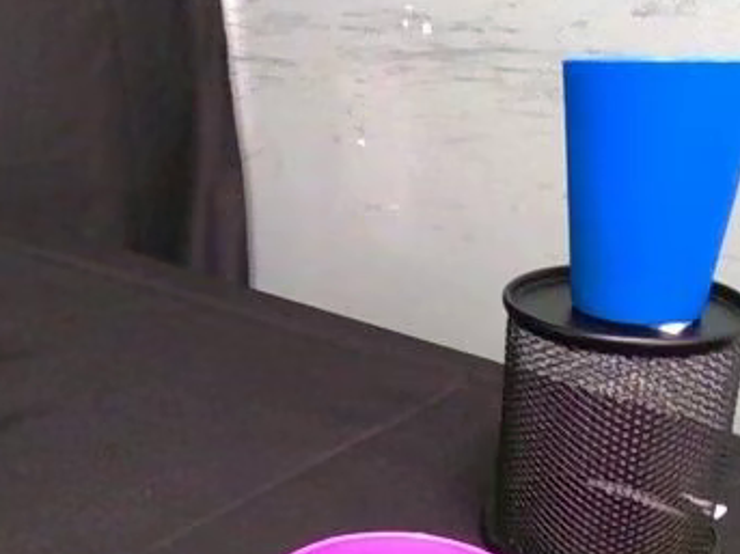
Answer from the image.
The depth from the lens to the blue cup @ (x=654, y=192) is twenty-seven centimetres.
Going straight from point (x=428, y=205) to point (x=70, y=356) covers forty-seven centimetres.
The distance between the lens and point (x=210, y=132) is one hundred four centimetres.
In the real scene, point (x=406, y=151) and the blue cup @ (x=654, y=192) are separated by sixty-four centimetres, point to point.
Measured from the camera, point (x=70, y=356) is fifty-one centimetres away.
